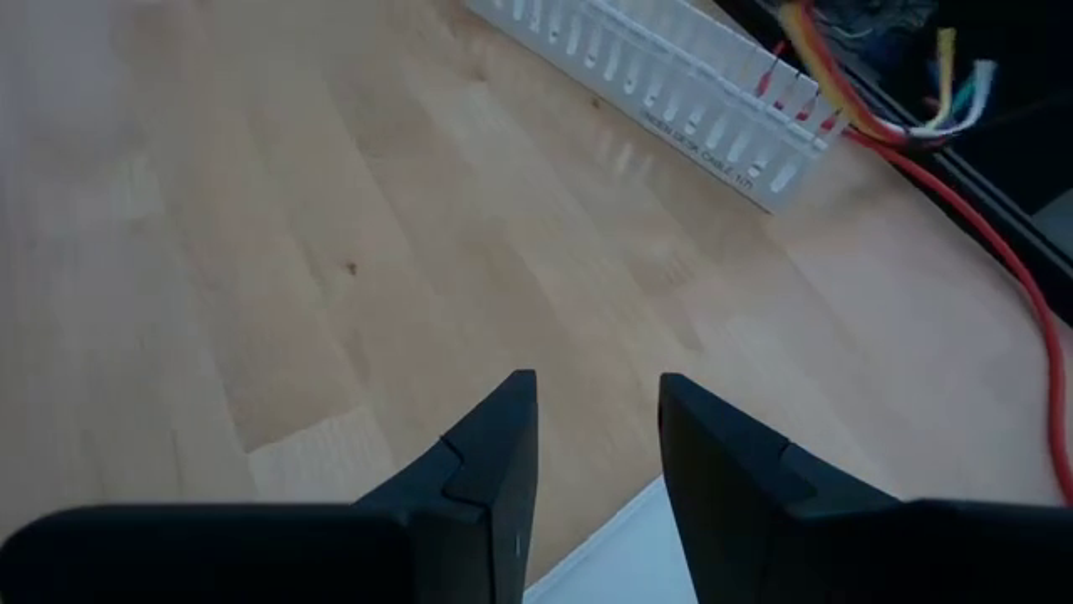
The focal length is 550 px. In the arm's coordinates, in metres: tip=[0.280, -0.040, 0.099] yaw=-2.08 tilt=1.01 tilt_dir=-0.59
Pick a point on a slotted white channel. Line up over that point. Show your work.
Slotted white channel: at (725, 101)
Spot straight below the gripper: (531, 534)
Offset right in the image ~ 0.096 m
Offset up in the image ~ 0.210 m
Image right, in the arm's axes = (cos(yaw), sin(yaw)) = (cos(-2.08), sin(-2.08)) = (-0.487, -0.873)
Image up, in the arm's axes = (-sin(yaw), cos(yaw)) = (0.873, -0.487)
Move = offset right * image right + offset up * image up = 0.096 * (-0.487, -0.873) + 0.210 * (0.873, -0.487) = (0.137, -0.186) m
New position = tip + move = (0.280, -0.040) + (0.137, -0.186) = (0.417, -0.226) m
Length of the move = sqrt(0.137**2 + (-0.186)**2) = 0.231 m
Lined up already (within 0.02 m)? 0.231 >= 0.02, so no
